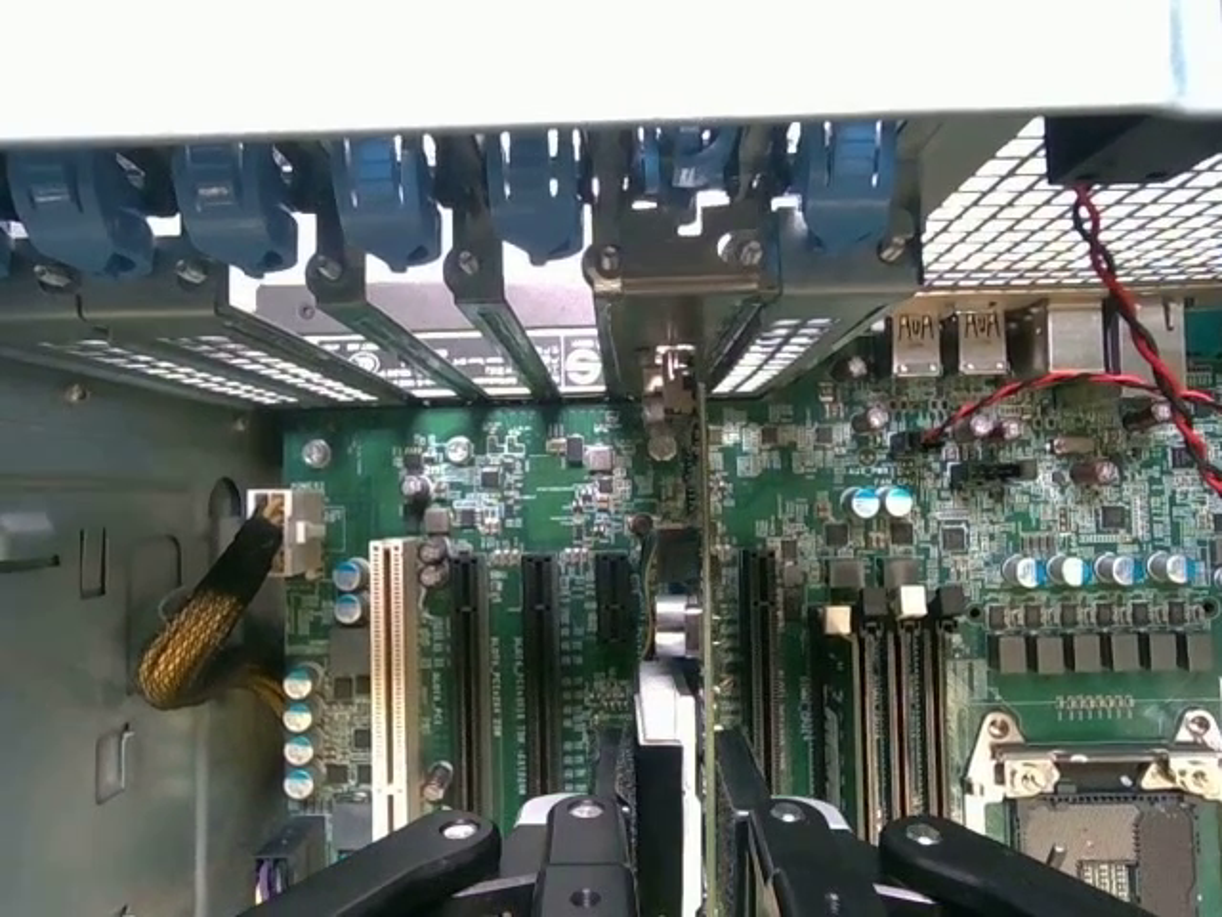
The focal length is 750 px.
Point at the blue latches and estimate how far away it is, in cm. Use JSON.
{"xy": [380, 203], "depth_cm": 9.5}
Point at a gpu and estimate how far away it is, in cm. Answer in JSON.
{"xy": [686, 633], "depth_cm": 15.9}
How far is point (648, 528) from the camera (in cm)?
21.6
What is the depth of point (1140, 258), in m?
0.162
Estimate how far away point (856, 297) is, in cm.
11.0
